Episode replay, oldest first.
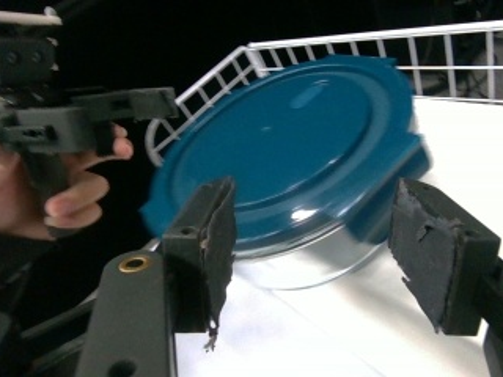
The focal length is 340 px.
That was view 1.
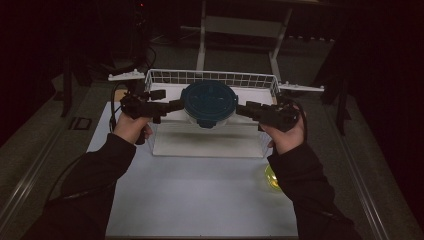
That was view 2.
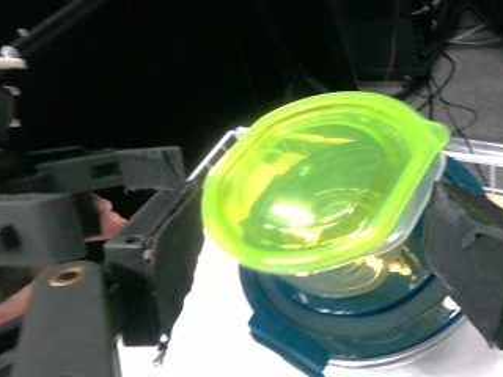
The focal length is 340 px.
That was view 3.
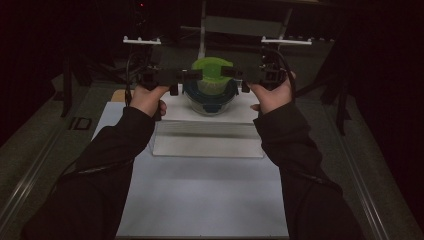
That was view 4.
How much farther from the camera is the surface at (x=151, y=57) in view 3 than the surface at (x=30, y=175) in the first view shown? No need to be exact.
87 cm
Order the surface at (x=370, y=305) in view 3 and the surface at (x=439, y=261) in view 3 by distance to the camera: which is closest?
The surface at (x=439, y=261) in view 3
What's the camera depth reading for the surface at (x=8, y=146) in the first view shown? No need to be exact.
~21 cm
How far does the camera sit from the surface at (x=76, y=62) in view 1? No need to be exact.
~99 cm
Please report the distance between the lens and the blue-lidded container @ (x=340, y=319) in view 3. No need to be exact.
~16 cm
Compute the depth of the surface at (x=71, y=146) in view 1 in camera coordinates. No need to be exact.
~19 cm
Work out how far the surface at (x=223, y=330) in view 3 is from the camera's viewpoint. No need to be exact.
~50 cm
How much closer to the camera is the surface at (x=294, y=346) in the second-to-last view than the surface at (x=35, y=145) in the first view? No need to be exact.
4 cm
